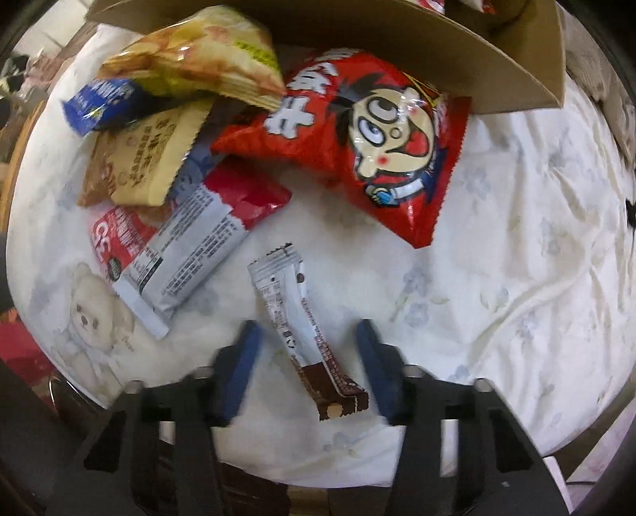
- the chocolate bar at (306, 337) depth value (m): 0.104
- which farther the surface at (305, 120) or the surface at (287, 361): surface at (287, 361)
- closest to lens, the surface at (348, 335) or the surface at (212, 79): surface at (212, 79)
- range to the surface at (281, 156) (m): 0.091
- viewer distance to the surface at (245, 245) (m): 0.122
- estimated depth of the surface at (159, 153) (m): 0.094
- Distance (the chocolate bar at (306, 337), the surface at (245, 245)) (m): 0.055
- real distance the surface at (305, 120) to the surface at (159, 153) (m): 0.072
